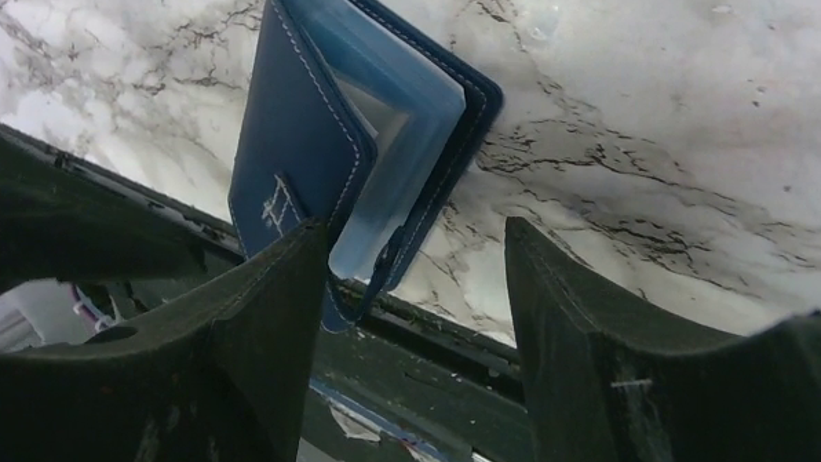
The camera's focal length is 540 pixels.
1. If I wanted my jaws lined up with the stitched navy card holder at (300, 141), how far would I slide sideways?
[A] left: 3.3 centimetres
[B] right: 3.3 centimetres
[A] left: 3.3 centimetres
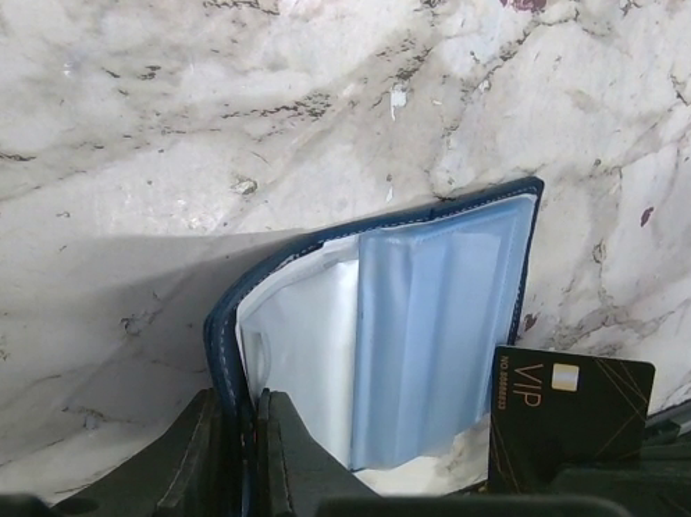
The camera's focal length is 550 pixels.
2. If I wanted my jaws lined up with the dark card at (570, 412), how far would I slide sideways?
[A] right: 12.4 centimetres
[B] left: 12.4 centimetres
[A] right: 12.4 centimetres
